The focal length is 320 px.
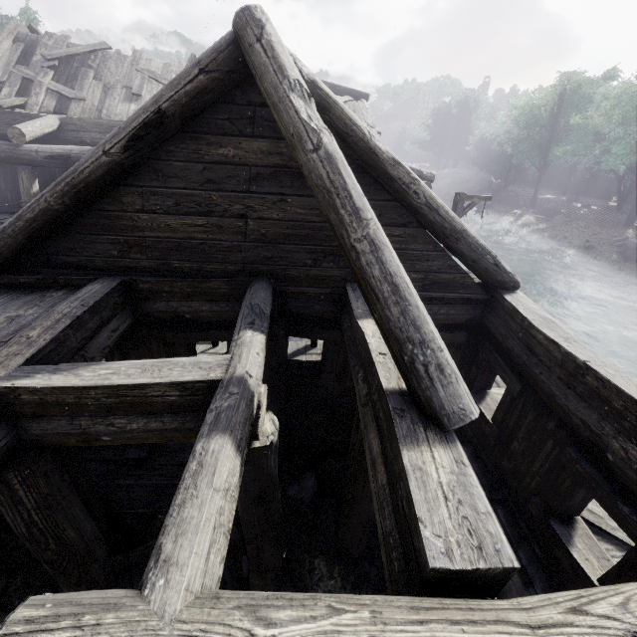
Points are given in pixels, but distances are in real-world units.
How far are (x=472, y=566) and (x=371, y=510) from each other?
12.4ft

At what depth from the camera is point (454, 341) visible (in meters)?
6.09

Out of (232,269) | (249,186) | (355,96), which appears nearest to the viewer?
(249,186)

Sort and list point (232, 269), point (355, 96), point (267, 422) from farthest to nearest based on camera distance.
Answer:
point (355, 96), point (232, 269), point (267, 422)

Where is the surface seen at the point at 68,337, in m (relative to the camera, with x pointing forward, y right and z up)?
(3.73, -2.93, -0.23)

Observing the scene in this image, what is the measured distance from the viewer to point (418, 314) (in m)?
2.70

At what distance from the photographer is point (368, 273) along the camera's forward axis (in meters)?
2.81

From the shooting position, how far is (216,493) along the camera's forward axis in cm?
199

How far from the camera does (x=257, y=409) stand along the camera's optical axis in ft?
10.3

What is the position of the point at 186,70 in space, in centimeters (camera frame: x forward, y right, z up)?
(377, -156, 294)

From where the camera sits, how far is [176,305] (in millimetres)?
5195

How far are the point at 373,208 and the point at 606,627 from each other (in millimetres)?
4535

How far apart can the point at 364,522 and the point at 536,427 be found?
308 cm

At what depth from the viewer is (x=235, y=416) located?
2.51m

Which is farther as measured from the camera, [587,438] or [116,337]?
[116,337]

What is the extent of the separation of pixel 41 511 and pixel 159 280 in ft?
10.2

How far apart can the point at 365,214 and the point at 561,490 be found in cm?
429

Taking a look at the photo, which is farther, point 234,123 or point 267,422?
point 234,123

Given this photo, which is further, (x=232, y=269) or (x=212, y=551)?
(x=232, y=269)

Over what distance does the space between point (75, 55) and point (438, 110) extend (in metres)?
49.7

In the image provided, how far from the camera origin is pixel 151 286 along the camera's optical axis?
5.01 m

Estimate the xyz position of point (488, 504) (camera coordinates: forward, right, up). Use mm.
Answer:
(2055, 1095, -1197)

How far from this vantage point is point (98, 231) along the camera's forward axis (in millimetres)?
4762
